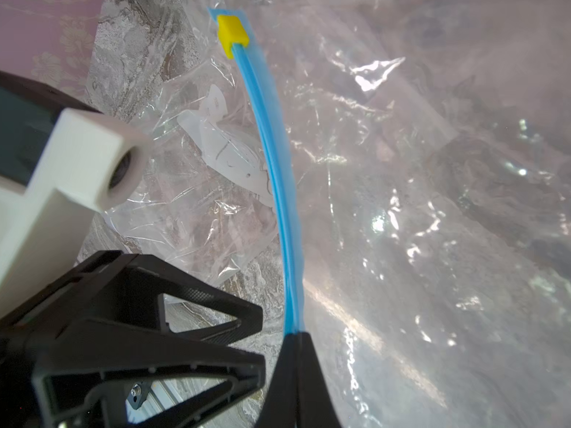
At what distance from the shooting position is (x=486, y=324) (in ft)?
0.539

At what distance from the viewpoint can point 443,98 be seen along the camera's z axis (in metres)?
0.169

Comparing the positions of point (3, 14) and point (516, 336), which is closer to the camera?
point (516, 336)

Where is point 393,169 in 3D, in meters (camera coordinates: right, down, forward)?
(0.085, -0.033, 0.188)

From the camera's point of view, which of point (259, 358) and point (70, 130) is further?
point (259, 358)

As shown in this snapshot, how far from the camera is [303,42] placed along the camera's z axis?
219 millimetres

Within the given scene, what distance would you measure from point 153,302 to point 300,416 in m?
0.112

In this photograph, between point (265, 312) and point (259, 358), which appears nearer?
point (259, 358)

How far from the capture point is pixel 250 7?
0.245m

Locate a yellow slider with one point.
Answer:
(232, 30)

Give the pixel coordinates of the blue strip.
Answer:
[281,190]

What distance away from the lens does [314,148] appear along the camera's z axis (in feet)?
0.719

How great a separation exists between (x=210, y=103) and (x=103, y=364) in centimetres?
25.2

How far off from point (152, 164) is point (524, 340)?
0.401 meters

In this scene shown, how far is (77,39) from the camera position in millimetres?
428

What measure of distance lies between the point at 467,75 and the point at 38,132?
0.229 meters

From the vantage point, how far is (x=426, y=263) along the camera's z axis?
18.0cm

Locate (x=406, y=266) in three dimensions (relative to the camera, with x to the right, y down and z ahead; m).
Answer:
(0.094, 0.037, 0.187)

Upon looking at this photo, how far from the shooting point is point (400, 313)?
19.1cm
